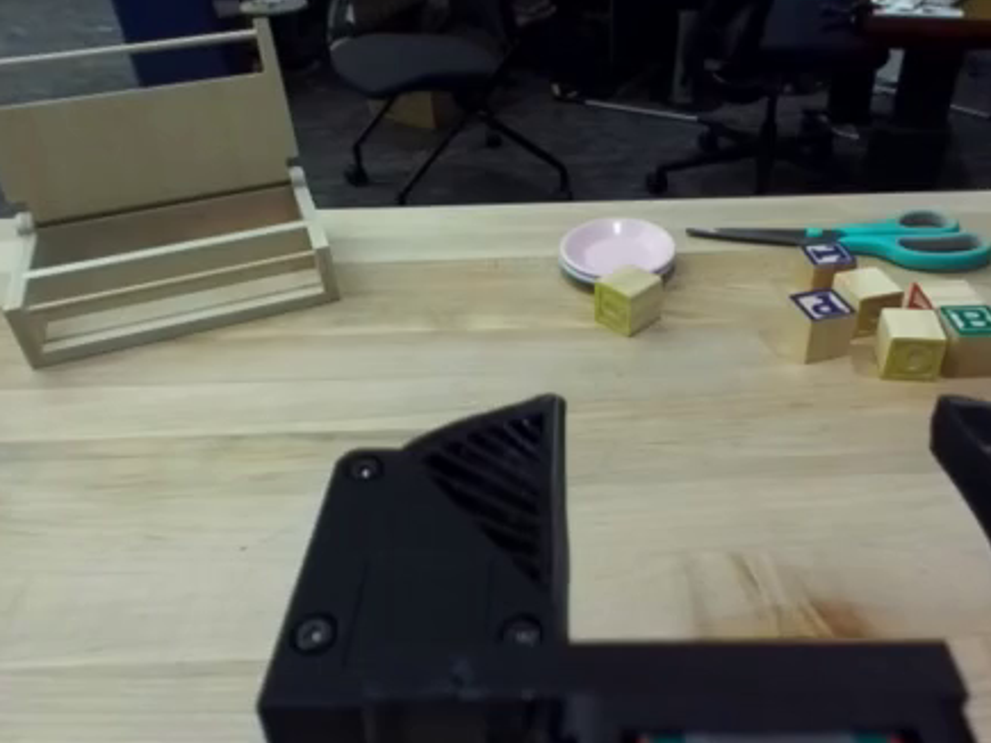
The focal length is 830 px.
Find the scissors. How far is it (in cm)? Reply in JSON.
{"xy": [923, 242], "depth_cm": 58.9}
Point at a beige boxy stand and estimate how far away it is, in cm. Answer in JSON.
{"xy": [235, 265], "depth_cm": 55.6}
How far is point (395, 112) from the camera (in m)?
3.443
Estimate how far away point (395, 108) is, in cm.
343.2
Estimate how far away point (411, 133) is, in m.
3.350
